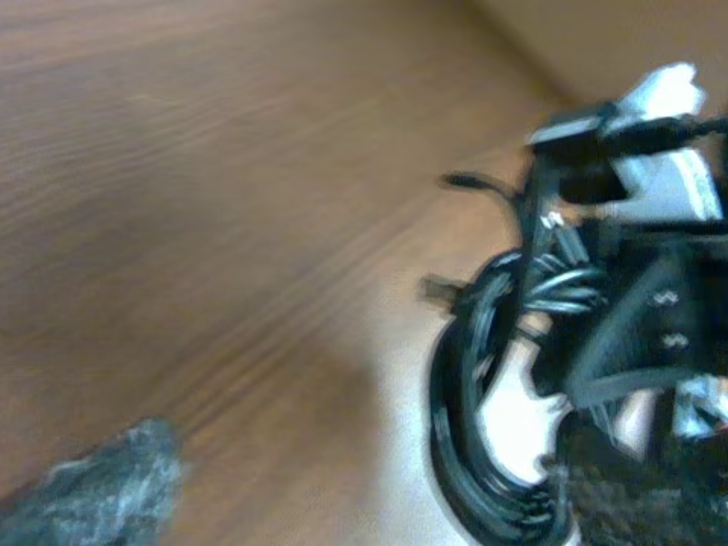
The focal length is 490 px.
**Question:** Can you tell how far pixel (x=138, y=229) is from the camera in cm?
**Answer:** About 32.5 cm from the camera.

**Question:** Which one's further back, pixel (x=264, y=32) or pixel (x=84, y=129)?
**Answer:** That's pixel (x=264, y=32).

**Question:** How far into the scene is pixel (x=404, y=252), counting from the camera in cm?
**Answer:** 43.9 cm from the camera.

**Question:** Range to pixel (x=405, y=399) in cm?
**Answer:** It's about 36.3 cm away.

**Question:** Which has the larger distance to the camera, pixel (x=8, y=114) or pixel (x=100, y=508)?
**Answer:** That would be pixel (x=8, y=114).

